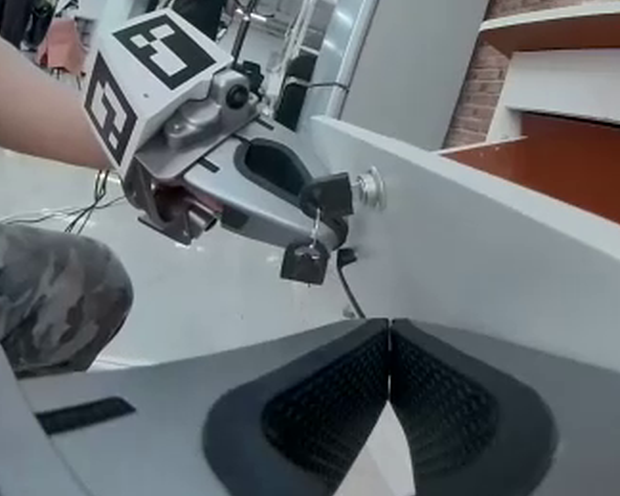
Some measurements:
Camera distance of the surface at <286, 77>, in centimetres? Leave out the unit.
195.7
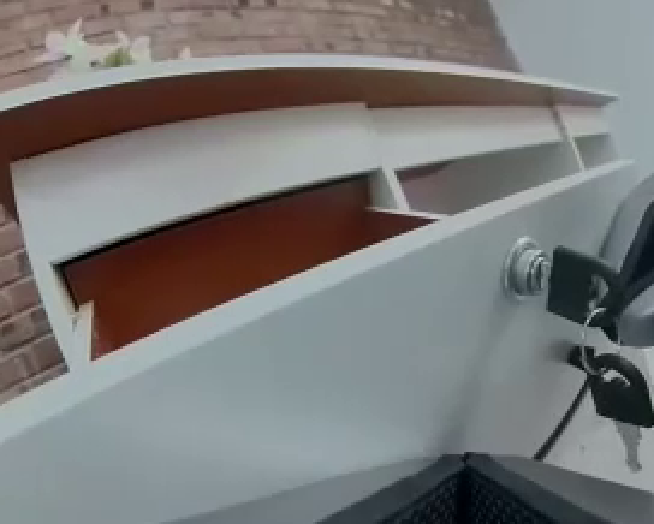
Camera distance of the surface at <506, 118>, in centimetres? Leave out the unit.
55.1
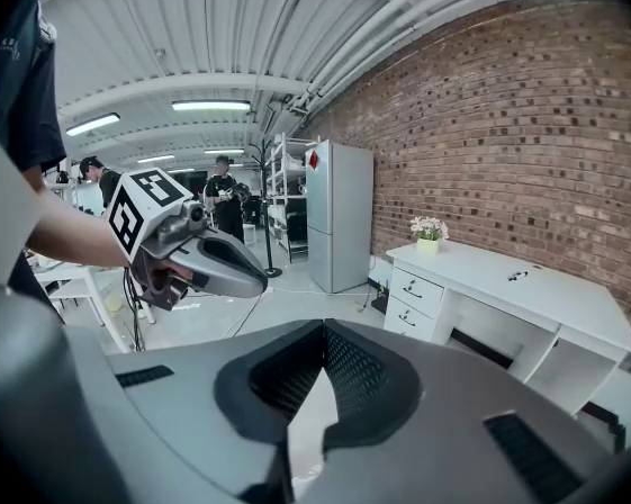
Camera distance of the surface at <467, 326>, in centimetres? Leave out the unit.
96.3
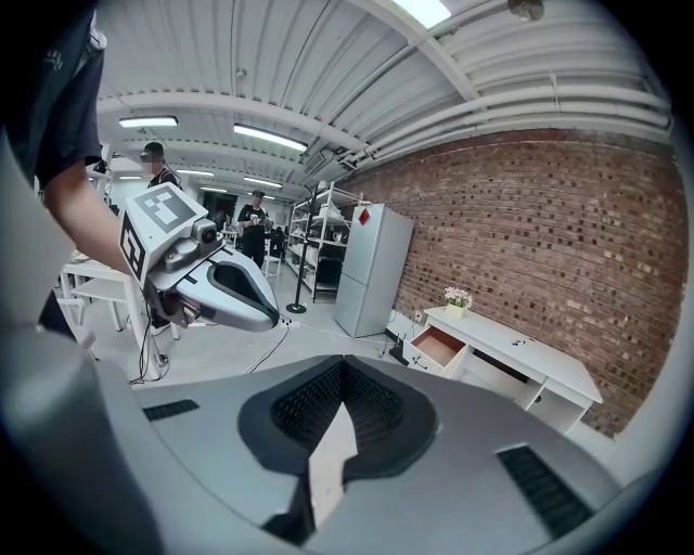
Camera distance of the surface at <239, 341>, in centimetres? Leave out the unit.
137.5
